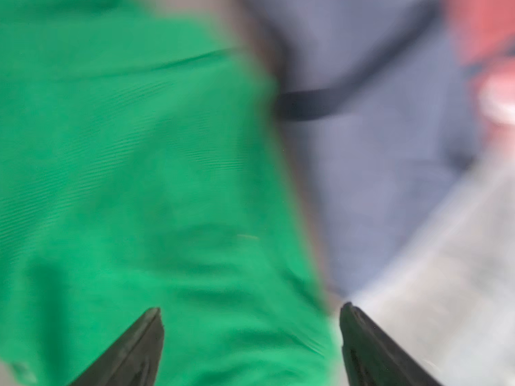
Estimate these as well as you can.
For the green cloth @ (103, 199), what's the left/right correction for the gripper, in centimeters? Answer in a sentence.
To be in line with the green cloth @ (103, 199), the fingertips should slide 7.7 centimeters left.
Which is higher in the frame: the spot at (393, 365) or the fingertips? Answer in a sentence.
The fingertips are higher in the frame.
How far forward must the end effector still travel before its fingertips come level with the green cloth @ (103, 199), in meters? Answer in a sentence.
Along the tool axis, the green cloth @ (103, 199) sits beyond the tool tip by 0.048 meters.
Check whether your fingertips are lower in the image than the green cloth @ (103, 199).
Yes.
